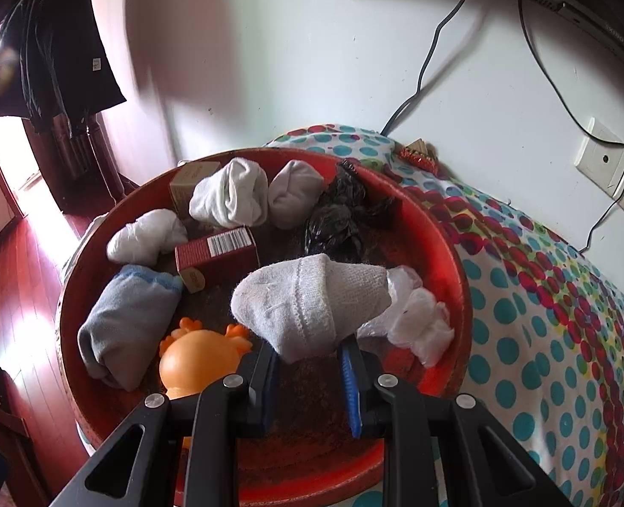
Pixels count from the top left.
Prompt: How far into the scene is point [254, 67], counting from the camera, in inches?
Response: 16.9 in

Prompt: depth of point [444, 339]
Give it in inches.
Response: 5.5 in

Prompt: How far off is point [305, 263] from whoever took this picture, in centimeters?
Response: 11.6 cm

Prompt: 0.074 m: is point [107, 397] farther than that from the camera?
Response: yes

